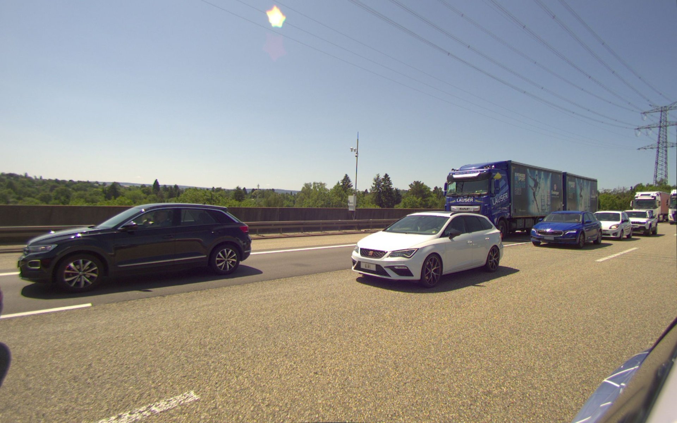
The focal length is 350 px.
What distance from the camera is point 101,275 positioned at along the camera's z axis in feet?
20.3

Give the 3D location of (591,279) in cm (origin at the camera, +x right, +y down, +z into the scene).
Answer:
(547, 147, 744)

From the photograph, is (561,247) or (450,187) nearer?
(561,247)

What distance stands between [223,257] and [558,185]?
22.1 metres

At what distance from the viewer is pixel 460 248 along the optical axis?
24.0 ft

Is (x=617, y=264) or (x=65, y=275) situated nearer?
(x=65, y=275)

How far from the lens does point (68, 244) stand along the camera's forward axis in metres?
5.96

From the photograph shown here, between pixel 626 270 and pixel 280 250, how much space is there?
9.90 metres

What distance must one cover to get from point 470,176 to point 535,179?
5.27 m

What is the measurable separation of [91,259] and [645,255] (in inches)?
607

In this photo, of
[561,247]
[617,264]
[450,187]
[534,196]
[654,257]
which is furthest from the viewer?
[534,196]

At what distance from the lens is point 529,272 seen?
8174 mm

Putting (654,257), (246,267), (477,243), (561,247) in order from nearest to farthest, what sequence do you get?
(477,243) → (246,267) → (654,257) → (561,247)

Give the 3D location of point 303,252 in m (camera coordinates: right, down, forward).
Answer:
(-1.01, 1.43, 11.58)

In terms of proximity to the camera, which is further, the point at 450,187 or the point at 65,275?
the point at 450,187

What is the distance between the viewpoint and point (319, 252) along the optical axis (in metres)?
11.6

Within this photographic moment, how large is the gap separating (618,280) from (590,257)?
3989 millimetres

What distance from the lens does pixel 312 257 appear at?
10303mm

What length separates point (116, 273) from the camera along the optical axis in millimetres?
6384

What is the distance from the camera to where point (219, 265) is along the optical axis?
7.56 meters

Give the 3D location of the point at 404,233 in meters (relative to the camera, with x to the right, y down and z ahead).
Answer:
(1.46, 0.52, 7.25)

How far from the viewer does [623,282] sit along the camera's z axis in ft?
23.4

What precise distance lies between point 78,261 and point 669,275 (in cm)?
1220
